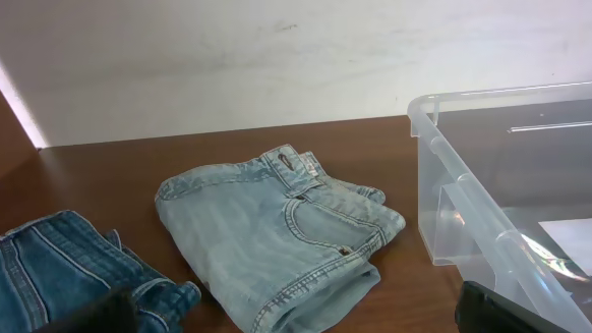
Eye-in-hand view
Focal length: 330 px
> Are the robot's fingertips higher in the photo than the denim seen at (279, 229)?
No.
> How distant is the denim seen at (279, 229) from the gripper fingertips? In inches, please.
I estimate 9.4 in.
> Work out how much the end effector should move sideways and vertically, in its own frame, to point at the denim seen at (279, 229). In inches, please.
Go 0.8 in to the left and 4.5 in down.
